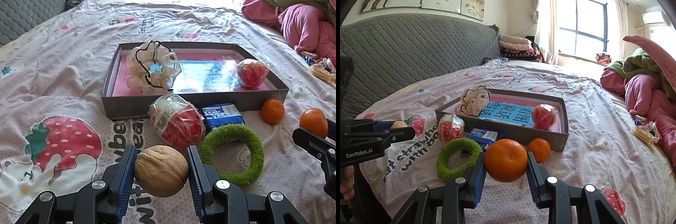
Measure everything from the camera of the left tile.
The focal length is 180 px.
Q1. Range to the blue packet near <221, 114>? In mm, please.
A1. 221mm.

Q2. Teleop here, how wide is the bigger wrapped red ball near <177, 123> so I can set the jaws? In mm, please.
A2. 48mm.

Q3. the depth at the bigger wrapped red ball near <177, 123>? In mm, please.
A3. 181mm.

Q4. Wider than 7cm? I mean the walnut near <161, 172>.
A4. Nope.

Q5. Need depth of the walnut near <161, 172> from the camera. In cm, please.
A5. 9.4cm.

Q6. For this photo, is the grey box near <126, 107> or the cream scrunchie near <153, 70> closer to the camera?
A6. The grey box.

